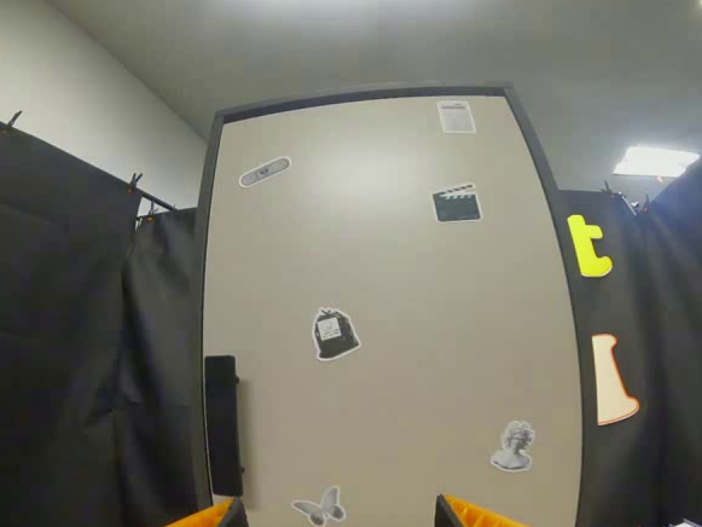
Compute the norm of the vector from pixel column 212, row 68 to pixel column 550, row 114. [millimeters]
2246 mm
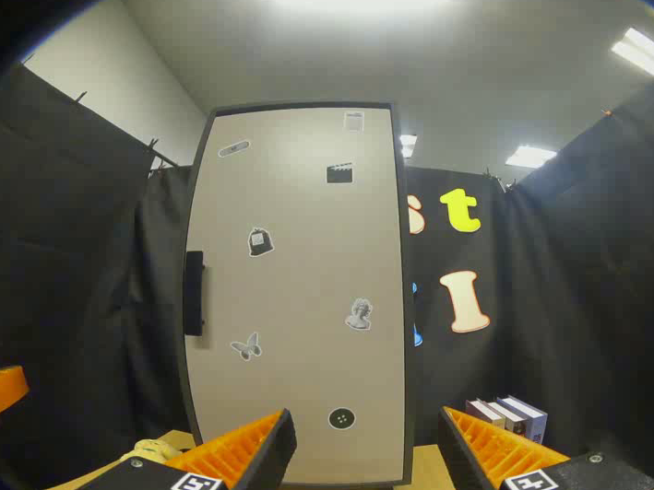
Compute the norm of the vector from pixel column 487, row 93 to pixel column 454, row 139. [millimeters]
830 mm
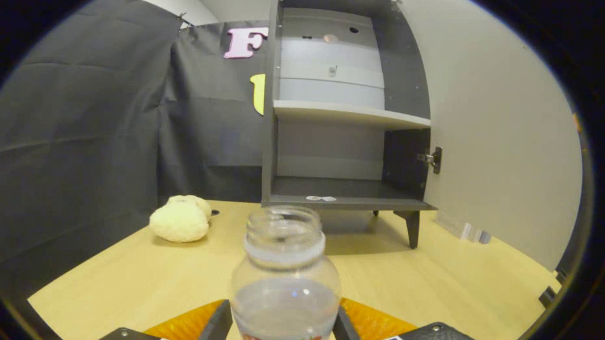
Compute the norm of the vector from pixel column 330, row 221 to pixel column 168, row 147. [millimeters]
878 mm
